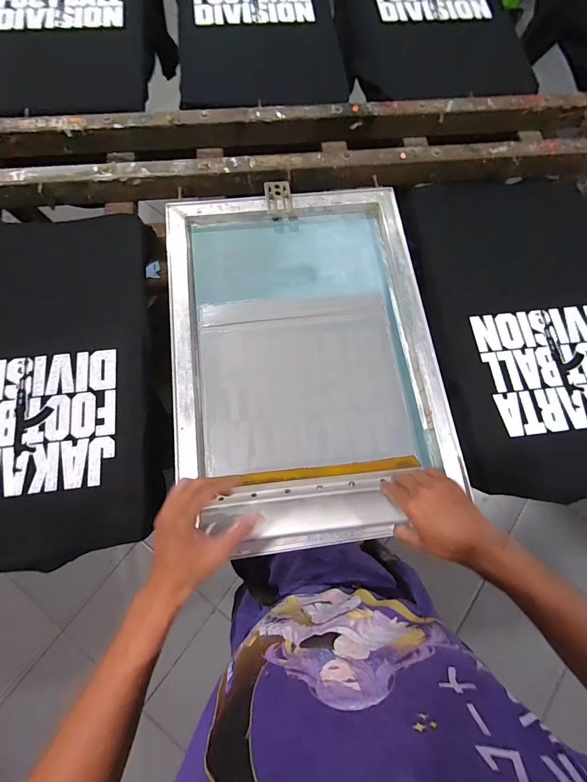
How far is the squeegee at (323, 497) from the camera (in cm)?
51.7
